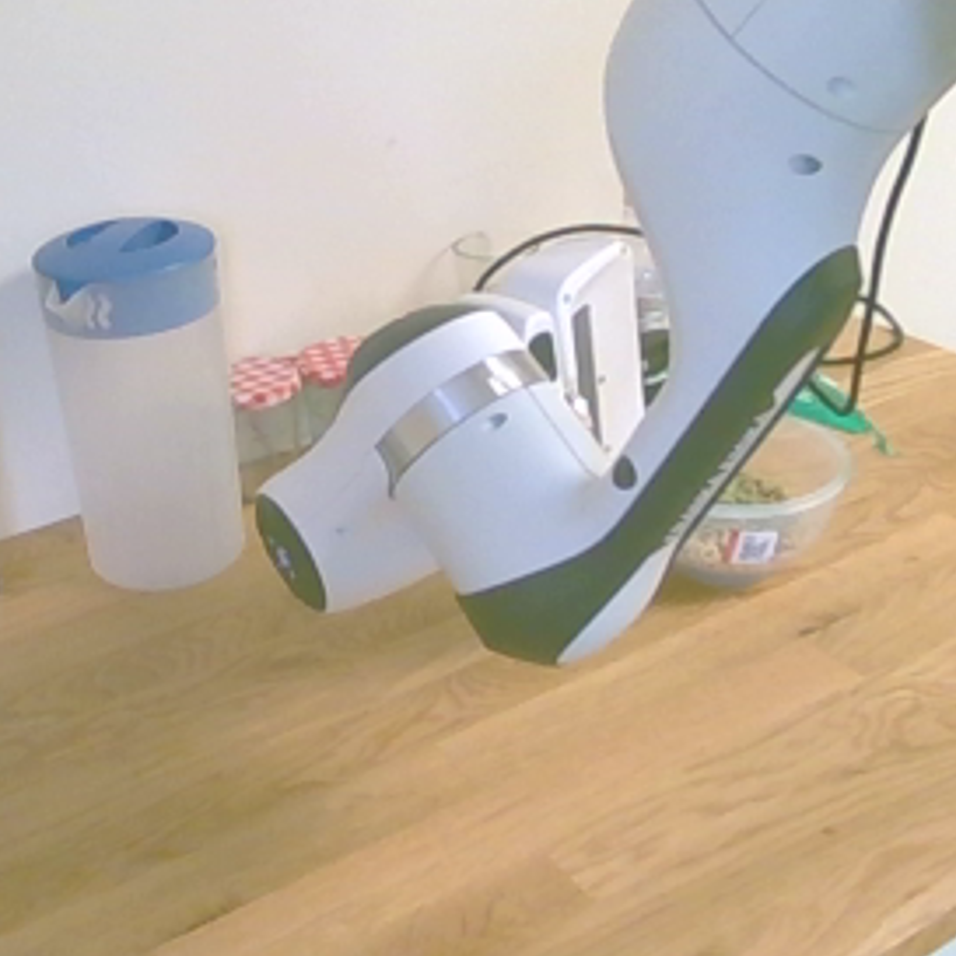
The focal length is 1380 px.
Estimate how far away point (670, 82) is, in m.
0.484
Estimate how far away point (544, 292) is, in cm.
76.5
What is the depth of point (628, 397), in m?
0.821
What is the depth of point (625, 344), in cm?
80.8
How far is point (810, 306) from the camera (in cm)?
50.5
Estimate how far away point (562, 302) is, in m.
0.758
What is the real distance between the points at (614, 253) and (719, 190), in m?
0.294
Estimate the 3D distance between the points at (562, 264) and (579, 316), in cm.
3.1
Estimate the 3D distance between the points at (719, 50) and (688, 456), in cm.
16.5
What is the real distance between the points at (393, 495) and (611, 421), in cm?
19.8
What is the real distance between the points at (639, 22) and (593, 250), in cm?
29.8
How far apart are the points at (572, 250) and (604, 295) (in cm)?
3.2
